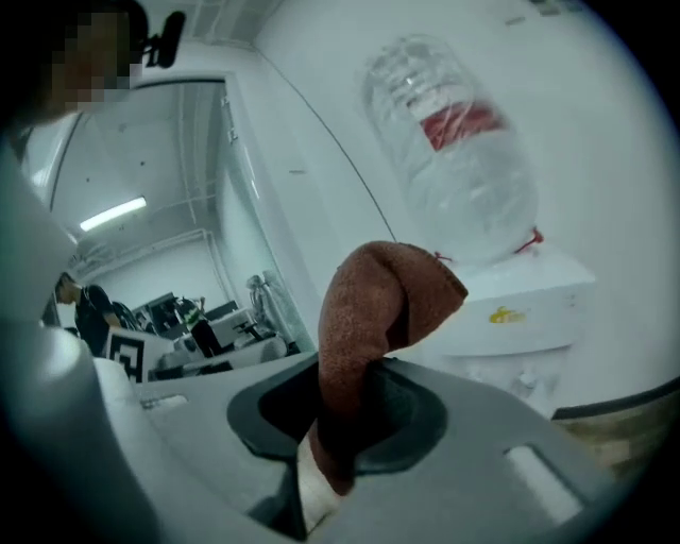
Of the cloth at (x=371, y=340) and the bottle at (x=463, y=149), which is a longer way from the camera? The bottle.
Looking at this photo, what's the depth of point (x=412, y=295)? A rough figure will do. 97 millimeters.
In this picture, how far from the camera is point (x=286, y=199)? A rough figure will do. 618 millimeters.
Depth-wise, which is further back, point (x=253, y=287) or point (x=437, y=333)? Point (x=253, y=287).
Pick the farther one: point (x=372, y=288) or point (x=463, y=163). Point (x=463, y=163).
